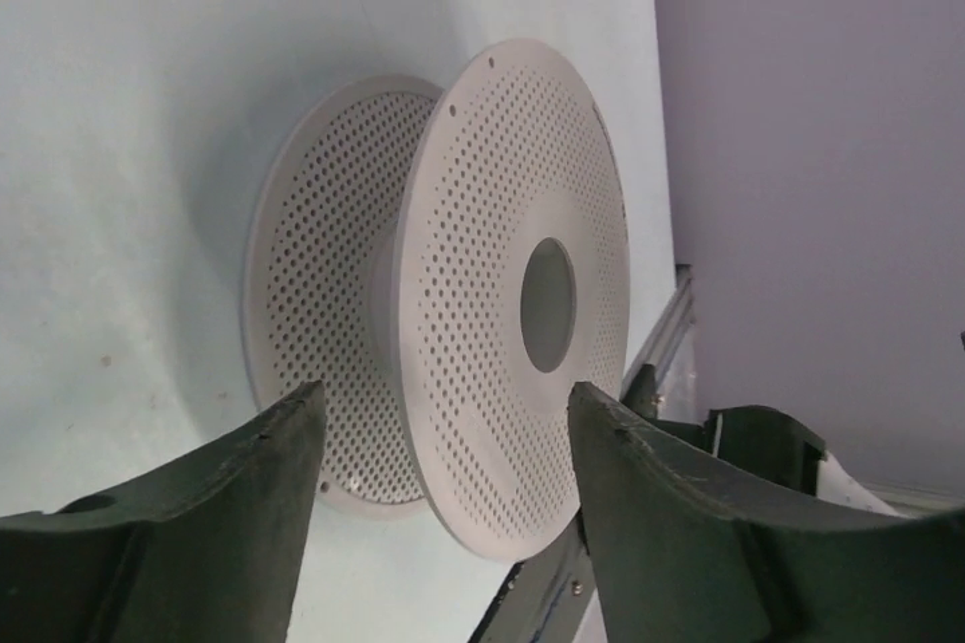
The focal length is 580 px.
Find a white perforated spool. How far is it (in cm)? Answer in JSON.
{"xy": [513, 177], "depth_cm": 20.2}
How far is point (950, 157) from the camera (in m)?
0.544
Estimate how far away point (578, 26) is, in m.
0.418
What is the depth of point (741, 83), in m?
0.604
